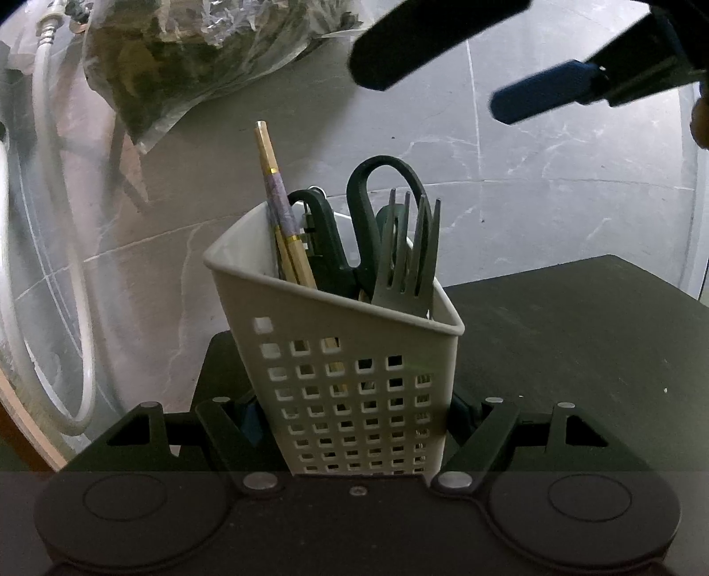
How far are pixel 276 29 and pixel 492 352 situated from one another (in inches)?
13.57

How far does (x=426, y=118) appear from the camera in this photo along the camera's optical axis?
342 mm

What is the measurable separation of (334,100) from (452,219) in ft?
0.679

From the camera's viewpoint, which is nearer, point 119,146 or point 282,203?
point 282,203

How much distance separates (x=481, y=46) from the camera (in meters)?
0.306

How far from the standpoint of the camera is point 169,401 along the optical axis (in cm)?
43.5

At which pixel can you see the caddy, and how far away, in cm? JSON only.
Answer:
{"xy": [354, 377], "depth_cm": 10.7}

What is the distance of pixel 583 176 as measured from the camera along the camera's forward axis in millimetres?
412

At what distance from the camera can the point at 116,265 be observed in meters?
0.336

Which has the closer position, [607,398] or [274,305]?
[274,305]

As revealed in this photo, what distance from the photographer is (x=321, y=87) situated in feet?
1.001

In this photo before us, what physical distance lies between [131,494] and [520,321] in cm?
38.1

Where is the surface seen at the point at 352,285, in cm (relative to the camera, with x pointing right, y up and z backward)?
(-0.2, 0.9, -16.0)

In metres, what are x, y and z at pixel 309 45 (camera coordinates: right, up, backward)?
(-0.045, 0.244, -0.241)

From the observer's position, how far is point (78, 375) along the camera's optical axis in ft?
1.155

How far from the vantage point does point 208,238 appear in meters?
0.353

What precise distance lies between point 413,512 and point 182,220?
0.381 meters

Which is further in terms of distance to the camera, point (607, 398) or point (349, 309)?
point (607, 398)
